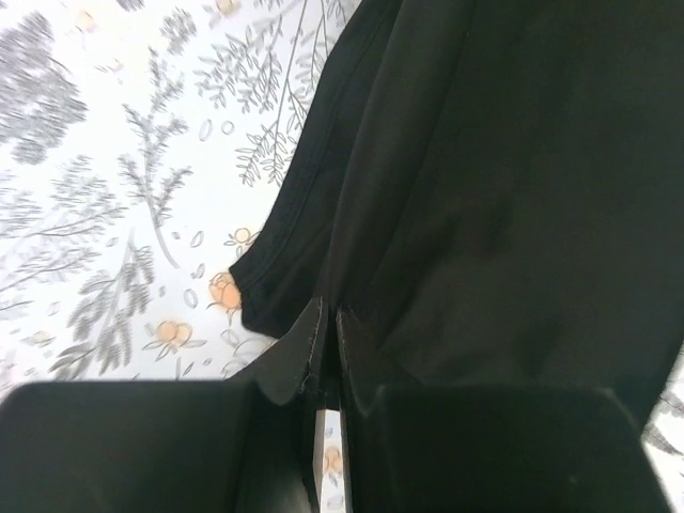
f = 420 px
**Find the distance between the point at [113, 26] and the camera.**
~0.210 meters

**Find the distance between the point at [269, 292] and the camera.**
~0.215 meters

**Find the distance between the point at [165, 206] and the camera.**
~0.215 meters

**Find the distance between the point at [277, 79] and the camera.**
~0.212 meters

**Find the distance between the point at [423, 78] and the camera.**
~0.173 meters

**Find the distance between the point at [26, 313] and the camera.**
~0.218 meters

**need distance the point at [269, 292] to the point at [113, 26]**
~0.157 meters

